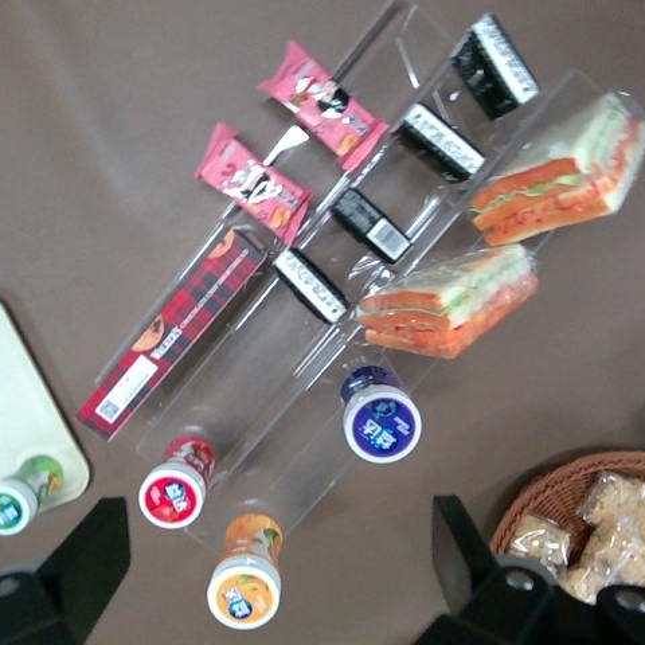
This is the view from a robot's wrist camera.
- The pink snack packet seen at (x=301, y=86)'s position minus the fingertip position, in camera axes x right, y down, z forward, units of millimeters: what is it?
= (-5, -276, 330)
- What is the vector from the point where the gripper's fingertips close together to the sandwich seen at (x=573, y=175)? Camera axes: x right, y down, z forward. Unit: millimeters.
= (173, -148, 175)
